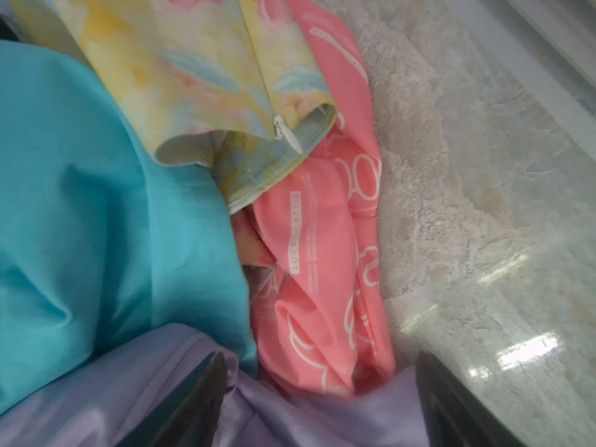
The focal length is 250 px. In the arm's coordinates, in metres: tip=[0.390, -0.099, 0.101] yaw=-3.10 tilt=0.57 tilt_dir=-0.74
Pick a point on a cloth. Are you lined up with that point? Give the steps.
Cloth: at (87, 408)
Going straight down, the gripper lands at: (343, 330)
Offset right in the picture ≈ -0.092 m
Offset up in the picture ≈ -0.023 m
Picture right, in the arm's axes = (cos(yaw), sin(yaw)) = (cos(-3.10), sin(-3.10)) = (-0.999, -0.042)
Picture up, in the arm's axes = (-sin(yaw), cos(yaw)) = (0.042, -0.999)
Move = offset right × picture right + offset up × picture up = -0.092 × (-0.999, -0.042) + (-0.023) × (0.042, -0.999) = (0.091, 0.027) m
Goal = tip + move = (0.390, -0.099) + (0.091, 0.027) = (0.481, -0.072) m
Distance to move = √(0.091² + 0.027²) = 0.095 m
Lined up (within 0.02 m)? 0.095 ≥ 0.02, so no
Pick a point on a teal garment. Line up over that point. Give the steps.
Teal garment: at (110, 256)
Going straight down, the gripper lands at: (343, 330)
Offset right in the picture ≈ -0.108 m
Offset up in the picture ≈ 0.034 m
Picture right, in the arm's axes = (cos(yaw), sin(yaw)) = (cos(-3.10), sin(-3.10)) = (-0.999, -0.042)
Picture up, in the arm's axes = (-sin(yaw), cos(yaw)) = (0.042, -0.999)
Move = offset right × picture right + offset up × picture up = -0.108 × (-0.999, -0.042) + 0.034 × (0.042, -0.999) = (0.109, -0.029) m
Goal = tip + move = (0.390, -0.099) + (0.109, -0.029) = (0.499, -0.128) m
Distance to move = √(0.109² + (-0.029)²) = 0.113 m
Already lined up (within 0.02 m)? 0.113 ≥ 0.02, so no
